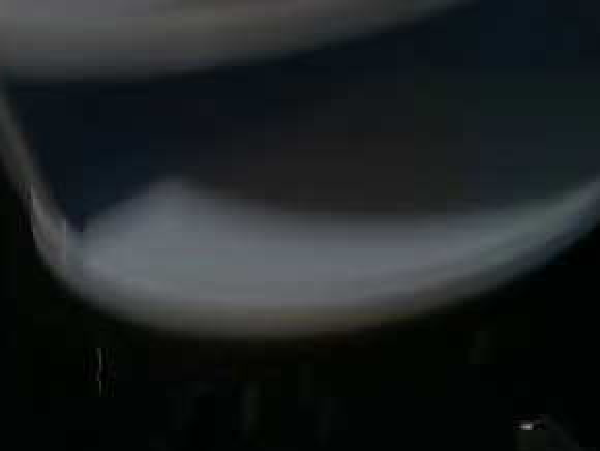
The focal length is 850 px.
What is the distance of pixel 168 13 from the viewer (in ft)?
0.683

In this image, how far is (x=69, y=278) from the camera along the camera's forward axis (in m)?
0.291

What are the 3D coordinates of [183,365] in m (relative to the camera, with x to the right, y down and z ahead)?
(-0.036, 0.043, 0.255)

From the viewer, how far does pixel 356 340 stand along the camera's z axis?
9.93 inches

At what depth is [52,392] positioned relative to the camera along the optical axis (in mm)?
252

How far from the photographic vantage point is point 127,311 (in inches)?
10.85

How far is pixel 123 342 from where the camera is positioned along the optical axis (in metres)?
0.265

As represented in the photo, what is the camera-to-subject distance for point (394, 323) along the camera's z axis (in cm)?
25.5

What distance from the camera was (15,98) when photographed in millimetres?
273

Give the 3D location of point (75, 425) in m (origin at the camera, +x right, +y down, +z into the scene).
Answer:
(-0.065, 0.058, 0.240)

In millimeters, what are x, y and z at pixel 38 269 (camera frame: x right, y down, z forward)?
(-93, 16, 299)

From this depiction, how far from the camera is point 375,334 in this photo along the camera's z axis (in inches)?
9.98
